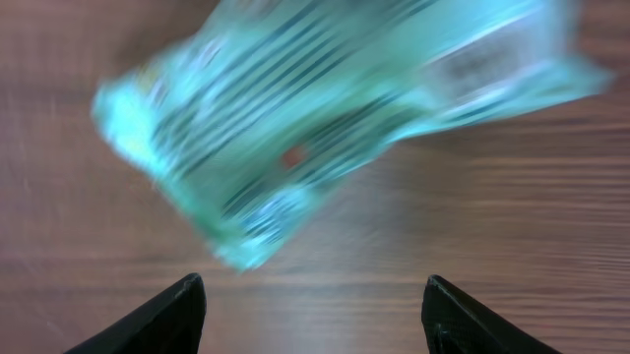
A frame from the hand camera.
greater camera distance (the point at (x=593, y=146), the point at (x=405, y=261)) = the point at (x=405, y=261)
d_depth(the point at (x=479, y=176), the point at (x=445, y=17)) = 3.2 cm
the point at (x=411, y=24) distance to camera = 9.4 cm
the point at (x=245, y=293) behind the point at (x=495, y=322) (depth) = 11.4 cm
